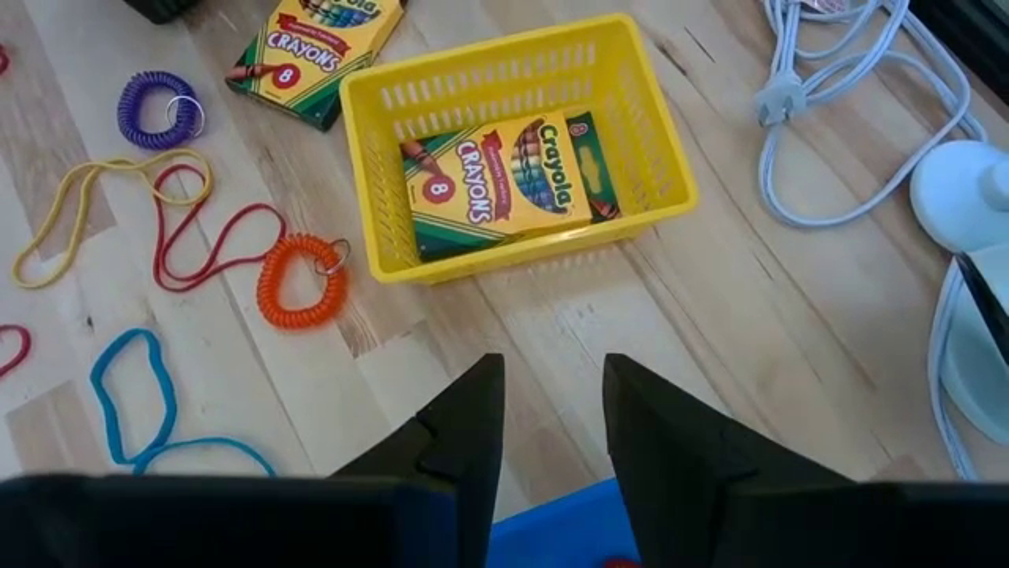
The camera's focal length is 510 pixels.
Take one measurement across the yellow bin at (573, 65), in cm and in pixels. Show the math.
Physical size ≈ 15.2 cm
Opposite edges: (357, 185), (669, 113)
Apparent size = √((669 - 357)² + (185 - 113)²) = 320 px
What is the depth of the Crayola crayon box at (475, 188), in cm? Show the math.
Physical size ≈ 9.5 cm
Opposite edges: (411, 202), (577, 167)
Apparent size = √((577 - 411)² + (202 - 167)²) = 170 px
Depth = focal length · physical size / apparent size = 510 · 9.5 / 170 = 28.5 cm
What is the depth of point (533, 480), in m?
0.258
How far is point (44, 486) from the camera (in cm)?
3.4
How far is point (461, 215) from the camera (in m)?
0.282
